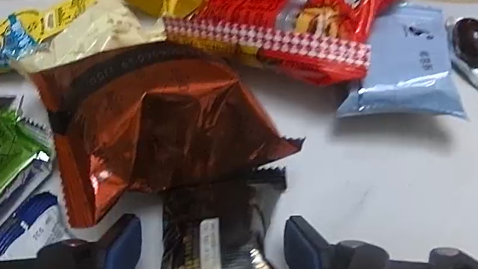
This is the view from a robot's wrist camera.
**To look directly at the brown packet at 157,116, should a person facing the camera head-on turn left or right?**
right

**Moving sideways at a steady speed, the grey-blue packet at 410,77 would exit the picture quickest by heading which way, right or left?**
right

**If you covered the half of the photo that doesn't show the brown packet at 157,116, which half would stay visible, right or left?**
left

